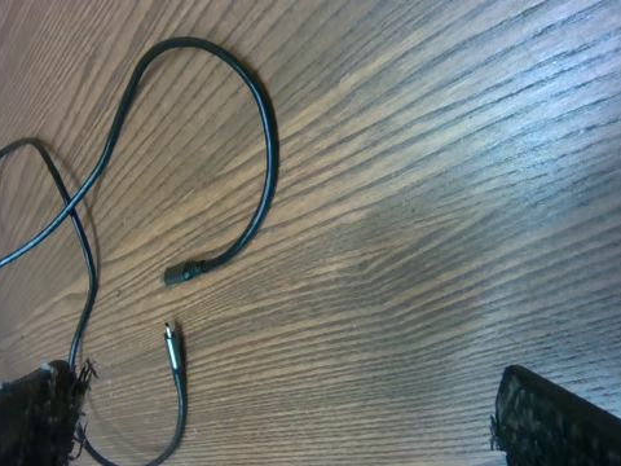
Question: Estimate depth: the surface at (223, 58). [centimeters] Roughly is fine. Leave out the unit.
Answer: 21

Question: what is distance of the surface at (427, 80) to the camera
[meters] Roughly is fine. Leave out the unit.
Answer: 0.16

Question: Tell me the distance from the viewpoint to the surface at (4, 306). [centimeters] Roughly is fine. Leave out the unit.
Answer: 42

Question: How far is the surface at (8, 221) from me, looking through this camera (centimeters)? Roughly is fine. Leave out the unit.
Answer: 38

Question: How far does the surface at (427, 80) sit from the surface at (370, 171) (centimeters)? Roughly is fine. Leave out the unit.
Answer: 4

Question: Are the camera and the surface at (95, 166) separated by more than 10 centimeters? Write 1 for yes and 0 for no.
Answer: 1

